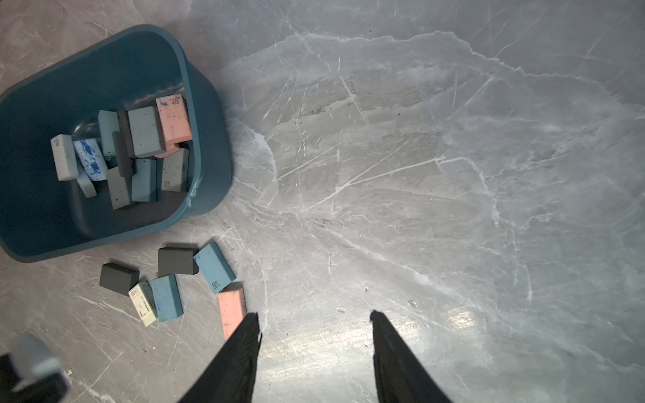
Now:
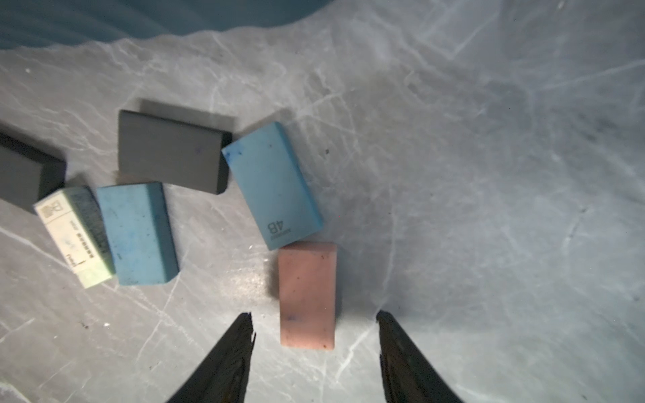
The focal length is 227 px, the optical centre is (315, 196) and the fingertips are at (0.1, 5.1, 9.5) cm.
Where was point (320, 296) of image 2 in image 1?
[235, 311]
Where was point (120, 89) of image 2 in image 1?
[159, 239]
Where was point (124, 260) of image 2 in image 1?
[161, 310]
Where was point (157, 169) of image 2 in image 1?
[172, 268]
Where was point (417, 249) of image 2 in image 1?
[274, 283]
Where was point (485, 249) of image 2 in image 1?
[300, 278]
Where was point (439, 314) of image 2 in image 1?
[291, 313]
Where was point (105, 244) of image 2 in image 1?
[153, 304]
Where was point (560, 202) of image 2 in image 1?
[321, 252]
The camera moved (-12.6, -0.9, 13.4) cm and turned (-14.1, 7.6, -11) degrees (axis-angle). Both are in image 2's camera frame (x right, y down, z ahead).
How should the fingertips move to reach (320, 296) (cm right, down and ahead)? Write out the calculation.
In image 1: (235, 311)
Lens distortion: small
With the camera's turn undone = (235, 311) rotated by (14.1, -7.6, 11) degrees = (192, 233)
Disparity in x = 192 - 320 = -128 px
Pixels from centre = 192 - 315 = -123 px
Depth = (focal length * move right - pixels from centre * move ahead) / disparity = (227 * (-12.6) - (-123) * 13.4) / (-128) = (-2860.2 - (-1648.2)) / (-128) = -1212 / (-128) = 9.5 cm
Right of the camera ~ 0.2 cm
Down from the camera ~ 3.9 cm
Offset = (right, down, depth) - fingertips = (0.2, 3.9, 9.5) - (0.1, 5.1, 9.5) = (0.1, -1.2, 0.0) cm
Between the fingers? maybe
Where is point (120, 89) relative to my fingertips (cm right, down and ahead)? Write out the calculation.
In image 1: (159, 239)
Lens distortion: small, but non-square pixels can throw off triangulation
Estimated depth ~ 10.0 cm
Right of the camera ~ -8.6 cm
Down from the camera ~ -4.4 cm
Offset = (right, down, depth) - fingertips = (-8.6, -4.4, 10.0) - (0.1, 5.1, 9.5) = (-8.7, -9.5, 0.5) cm
Between the fingers? no
